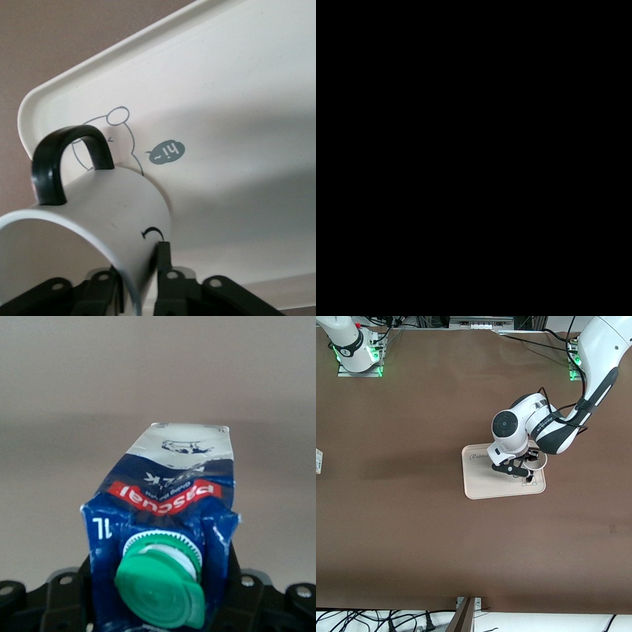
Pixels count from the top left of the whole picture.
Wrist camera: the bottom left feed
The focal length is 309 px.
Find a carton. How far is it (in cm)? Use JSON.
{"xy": [171, 488], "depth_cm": 12.9}
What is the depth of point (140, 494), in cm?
12.3
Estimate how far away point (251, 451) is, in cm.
52.3
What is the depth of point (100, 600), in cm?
11.0
